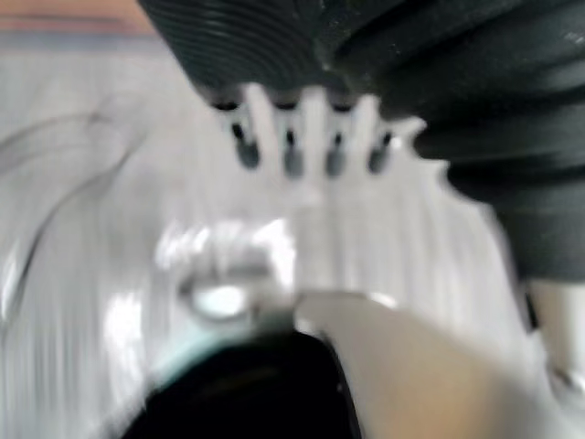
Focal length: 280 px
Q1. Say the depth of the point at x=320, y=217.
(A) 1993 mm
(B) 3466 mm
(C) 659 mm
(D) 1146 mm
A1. C

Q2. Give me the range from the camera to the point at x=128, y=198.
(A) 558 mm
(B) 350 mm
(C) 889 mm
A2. A

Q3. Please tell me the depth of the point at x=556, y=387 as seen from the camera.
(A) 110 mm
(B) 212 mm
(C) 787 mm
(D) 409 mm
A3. B

